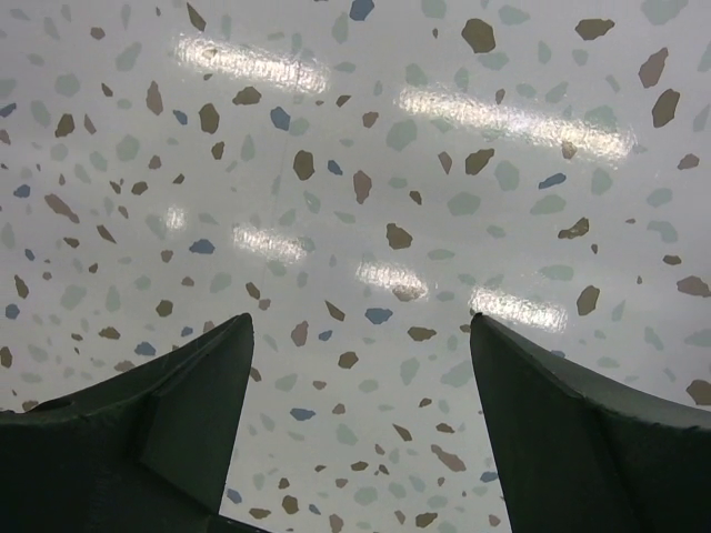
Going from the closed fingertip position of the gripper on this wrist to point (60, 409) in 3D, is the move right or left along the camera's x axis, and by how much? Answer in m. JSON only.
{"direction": "left", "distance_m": 0.049}

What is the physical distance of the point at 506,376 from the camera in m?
0.114

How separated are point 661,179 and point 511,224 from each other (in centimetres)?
8.8

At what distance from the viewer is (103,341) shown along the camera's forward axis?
34.9 centimetres

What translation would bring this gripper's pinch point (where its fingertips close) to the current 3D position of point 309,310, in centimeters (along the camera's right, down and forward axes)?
(-3.8, 0.8, 16.3)

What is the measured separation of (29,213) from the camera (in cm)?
32.9

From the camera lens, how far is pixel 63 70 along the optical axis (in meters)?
0.295

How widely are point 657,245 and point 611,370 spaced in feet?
0.281

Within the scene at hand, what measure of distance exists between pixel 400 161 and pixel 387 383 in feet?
0.512

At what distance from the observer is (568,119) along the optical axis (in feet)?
0.831

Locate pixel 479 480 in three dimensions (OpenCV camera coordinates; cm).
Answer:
(8.6, 15.5, 32.5)

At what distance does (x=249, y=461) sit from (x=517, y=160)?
30.4cm

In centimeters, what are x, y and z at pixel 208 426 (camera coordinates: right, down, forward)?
(-3.8, 3.8, 10.7)

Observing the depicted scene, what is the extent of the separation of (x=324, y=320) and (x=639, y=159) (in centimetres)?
22.2

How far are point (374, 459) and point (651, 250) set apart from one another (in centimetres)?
24.0

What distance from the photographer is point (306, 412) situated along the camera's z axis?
334mm

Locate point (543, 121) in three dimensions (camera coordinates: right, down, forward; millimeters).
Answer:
(106, -89, 255)

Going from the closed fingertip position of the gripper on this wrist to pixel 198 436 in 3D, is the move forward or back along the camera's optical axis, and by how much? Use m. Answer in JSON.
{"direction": "back", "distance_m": 0.049}

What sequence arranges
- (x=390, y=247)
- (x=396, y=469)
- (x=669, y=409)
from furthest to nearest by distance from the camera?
(x=396, y=469), (x=390, y=247), (x=669, y=409)

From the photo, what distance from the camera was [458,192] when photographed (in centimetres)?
27.4

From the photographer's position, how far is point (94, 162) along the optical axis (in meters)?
0.309

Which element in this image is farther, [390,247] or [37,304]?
[37,304]

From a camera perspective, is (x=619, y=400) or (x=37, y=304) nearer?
(x=619, y=400)

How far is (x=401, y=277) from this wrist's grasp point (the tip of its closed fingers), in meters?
0.148

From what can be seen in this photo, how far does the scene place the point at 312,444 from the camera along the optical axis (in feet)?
1.119

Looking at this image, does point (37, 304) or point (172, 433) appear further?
point (37, 304)

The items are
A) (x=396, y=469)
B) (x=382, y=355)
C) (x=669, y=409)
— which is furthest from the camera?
(x=396, y=469)
